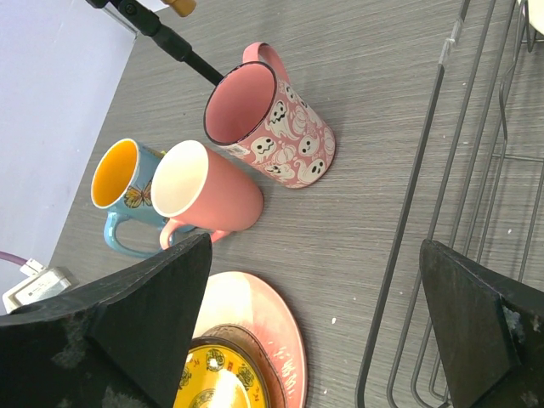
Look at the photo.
### If this photo were rotated 90 degrees counterclockwise, would the blue handle end up below or above the pink mug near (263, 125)?
below

### Is the pixel column number of the blue handle lower than that of the image's centre column?
yes

### If the pink mug switched sides relative to the gripper, would it end up on the camera's left?
no

